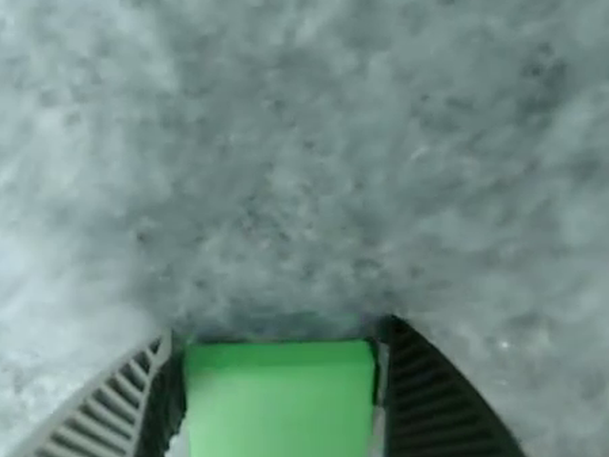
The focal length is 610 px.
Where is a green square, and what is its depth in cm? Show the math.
Position in the image: (278, 411)
Edges: (186, 425), (370, 420)
Apparent size = √((370 - 186)² + (425 - 420)²) = 184 px
Physical size ≈ 3.3 cm
Distance from the camera = focal length × physical size / apparent size = 610 × 3.3 / 184 = 10.9 cm
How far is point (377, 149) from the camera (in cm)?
9.4
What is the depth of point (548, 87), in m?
0.091
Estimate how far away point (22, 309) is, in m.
0.105
